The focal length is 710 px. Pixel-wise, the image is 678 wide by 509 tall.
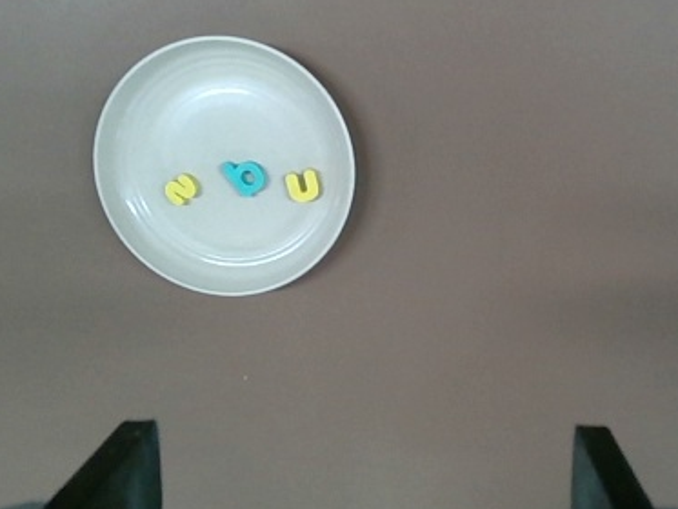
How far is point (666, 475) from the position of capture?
587 mm

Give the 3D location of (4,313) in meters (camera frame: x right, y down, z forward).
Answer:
(-0.277, 0.047, 0.627)

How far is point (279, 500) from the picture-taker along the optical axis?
0.646 meters

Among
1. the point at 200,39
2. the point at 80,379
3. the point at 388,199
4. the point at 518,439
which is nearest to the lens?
the point at 200,39

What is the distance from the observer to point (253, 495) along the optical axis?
0.648m

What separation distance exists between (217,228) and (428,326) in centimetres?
18.7

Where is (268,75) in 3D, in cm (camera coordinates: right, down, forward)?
(-5.3, -13.5, 52.7)

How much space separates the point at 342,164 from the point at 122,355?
254 millimetres

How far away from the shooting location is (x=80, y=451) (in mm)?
657

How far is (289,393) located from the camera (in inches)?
24.16

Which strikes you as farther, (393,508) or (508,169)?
(393,508)

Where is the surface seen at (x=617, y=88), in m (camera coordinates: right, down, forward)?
(0.209, -0.125, 0.500)

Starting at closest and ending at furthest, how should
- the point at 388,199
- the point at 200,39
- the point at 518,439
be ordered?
the point at 200,39, the point at 388,199, the point at 518,439

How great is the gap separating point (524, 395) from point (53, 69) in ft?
1.497

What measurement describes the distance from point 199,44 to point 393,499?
0.411 meters

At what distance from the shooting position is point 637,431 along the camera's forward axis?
579 millimetres

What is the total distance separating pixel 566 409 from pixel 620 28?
31.2 cm

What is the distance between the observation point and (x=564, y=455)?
0.595 meters

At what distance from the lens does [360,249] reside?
22.31 inches

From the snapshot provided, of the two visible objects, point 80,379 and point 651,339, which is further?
point 80,379

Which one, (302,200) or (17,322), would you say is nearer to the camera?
(302,200)

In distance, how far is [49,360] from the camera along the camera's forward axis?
24.98 inches

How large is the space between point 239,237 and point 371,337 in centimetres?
13.5
